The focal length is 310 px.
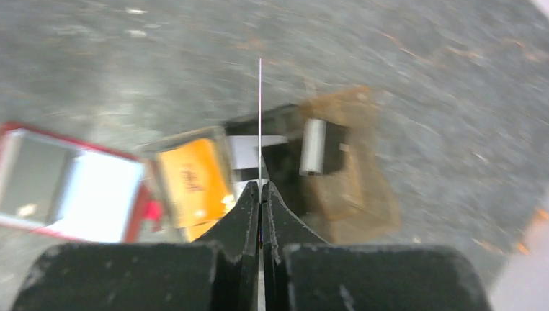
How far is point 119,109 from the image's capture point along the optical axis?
0.337 m

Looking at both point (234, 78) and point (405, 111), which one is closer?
point (234, 78)

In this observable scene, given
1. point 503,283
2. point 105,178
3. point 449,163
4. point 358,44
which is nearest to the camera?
point 105,178

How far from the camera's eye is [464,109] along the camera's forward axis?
43.5 centimetres

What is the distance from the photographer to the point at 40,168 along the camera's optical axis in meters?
0.313

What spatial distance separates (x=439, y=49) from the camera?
422mm

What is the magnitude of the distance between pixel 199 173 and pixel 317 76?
185 mm

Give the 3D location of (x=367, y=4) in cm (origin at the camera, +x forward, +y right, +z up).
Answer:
(39.6, 11.7, 19.2)

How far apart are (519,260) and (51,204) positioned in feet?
2.040

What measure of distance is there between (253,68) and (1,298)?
0.372 metres

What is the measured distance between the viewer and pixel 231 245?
0.251 ft

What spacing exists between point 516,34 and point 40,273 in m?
0.585

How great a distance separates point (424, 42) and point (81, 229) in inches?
18.73

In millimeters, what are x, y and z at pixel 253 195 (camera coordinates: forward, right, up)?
(121, -8, -16)

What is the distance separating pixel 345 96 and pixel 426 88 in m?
0.117

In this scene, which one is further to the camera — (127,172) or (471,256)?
(471,256)

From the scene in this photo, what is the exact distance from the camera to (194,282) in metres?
0.032

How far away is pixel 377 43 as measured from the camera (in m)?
0.401

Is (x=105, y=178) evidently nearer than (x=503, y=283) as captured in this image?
Yes

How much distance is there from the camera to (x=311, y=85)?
15.13 inches

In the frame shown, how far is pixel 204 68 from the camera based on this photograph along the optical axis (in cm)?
35.5

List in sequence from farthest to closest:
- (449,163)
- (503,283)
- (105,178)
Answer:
(503,283), (449,163), (105,178)

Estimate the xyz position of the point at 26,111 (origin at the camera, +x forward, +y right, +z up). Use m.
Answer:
(0.317, -0.262, 0.047)
